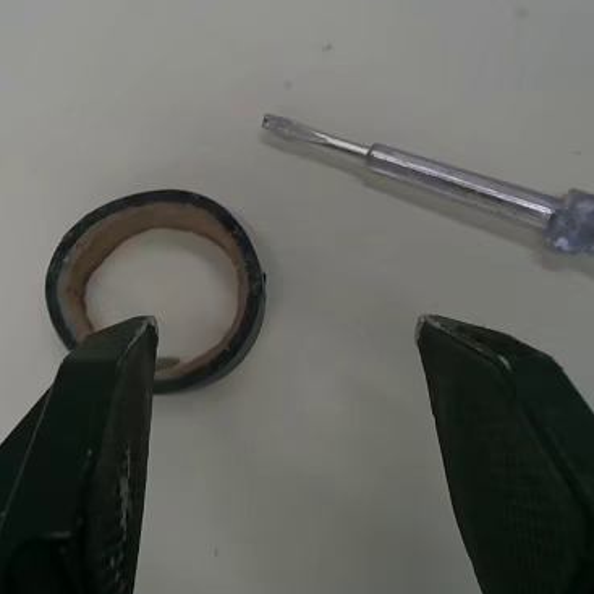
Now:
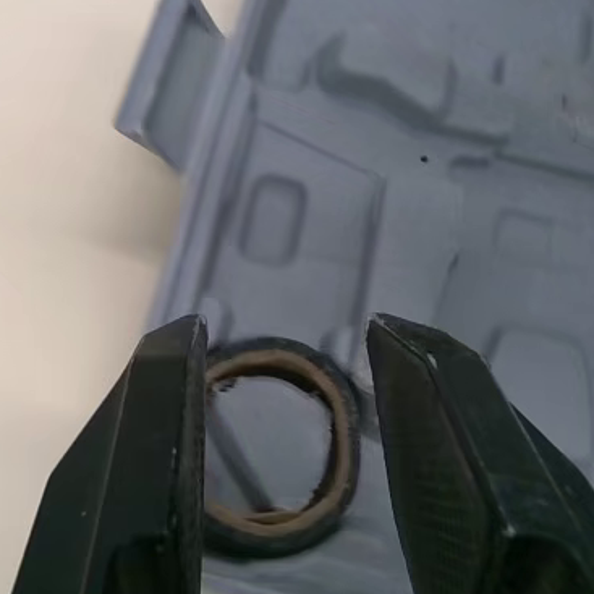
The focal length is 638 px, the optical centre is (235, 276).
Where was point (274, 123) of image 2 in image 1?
out of view
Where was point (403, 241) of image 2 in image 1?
out of view
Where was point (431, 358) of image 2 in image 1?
on the gripper
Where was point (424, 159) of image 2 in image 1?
out of view
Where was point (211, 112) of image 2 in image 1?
out of view
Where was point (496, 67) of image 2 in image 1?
out of view
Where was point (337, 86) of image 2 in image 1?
out of view
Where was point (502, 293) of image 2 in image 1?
out of view
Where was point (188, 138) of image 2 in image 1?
out of view
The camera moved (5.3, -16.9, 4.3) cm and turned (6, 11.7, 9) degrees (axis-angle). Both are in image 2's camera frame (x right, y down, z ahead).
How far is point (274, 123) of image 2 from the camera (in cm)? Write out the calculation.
Same point in image 1: out of view, so can't triangulate
Estimated depth ~ 15.9 cm
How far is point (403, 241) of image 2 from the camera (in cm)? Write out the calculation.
Same point in image 1: out of view, so can't triangulate
Estimated depth ~ 14.5 cm
